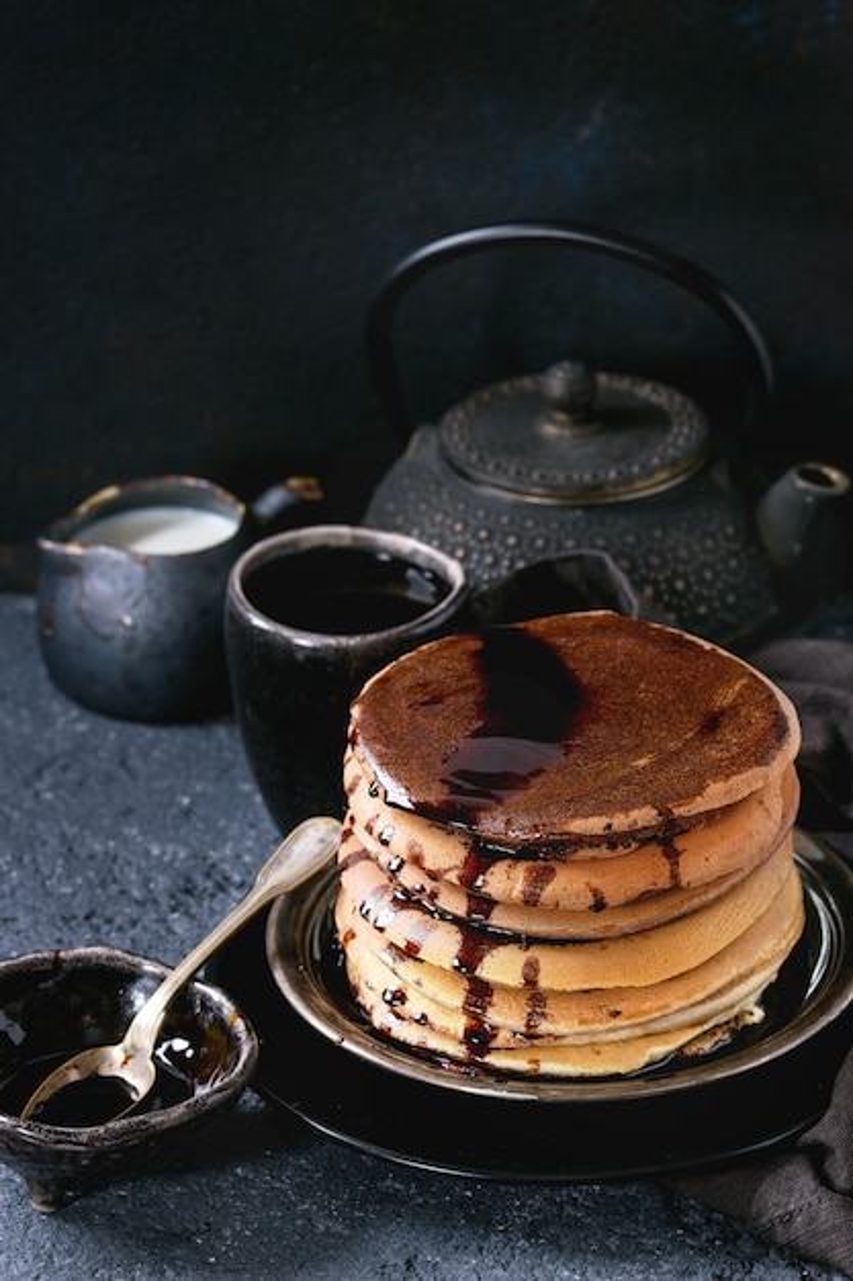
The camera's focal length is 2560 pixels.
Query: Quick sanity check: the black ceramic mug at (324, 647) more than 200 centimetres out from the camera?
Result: No.
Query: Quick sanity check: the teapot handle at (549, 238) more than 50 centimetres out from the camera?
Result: Yes.
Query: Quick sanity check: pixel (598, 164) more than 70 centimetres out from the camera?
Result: Yes.
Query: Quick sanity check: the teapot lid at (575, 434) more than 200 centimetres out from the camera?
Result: No.
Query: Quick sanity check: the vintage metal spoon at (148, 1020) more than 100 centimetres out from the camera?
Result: No.
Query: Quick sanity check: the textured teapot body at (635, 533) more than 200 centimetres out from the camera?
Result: No.
